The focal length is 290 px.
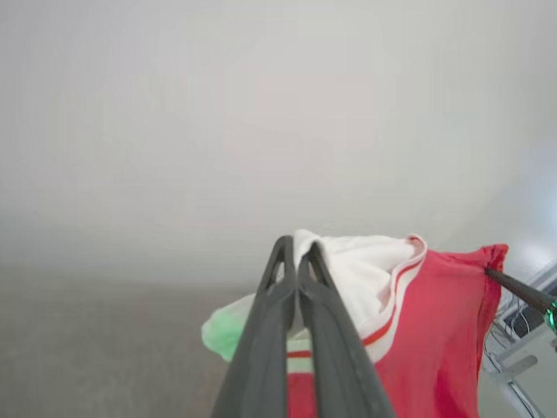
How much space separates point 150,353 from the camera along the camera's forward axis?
0.264 m

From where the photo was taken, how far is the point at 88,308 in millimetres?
270

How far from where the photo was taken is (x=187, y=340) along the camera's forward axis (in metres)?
0.292

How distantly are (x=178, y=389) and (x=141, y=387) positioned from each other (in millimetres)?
31

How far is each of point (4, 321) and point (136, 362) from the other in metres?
0.103

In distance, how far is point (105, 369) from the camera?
0.236 meters

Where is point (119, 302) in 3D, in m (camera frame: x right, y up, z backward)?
(-0.154, -0.091, -0.290)

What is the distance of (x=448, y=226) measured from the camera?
1.946ft

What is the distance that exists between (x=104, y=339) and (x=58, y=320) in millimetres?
40

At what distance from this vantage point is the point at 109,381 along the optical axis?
0.231m

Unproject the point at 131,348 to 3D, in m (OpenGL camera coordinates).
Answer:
(-0.128, -0.121, -0.259)

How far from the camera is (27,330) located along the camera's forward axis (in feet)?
0.758

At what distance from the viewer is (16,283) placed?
0.257 meters

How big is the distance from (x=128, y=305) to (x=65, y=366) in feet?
0.241

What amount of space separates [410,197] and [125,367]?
477 millimetres

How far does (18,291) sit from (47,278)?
25mm

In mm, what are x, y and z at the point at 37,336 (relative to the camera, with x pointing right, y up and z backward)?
(-188, -99, -232)

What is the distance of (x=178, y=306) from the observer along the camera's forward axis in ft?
1.047
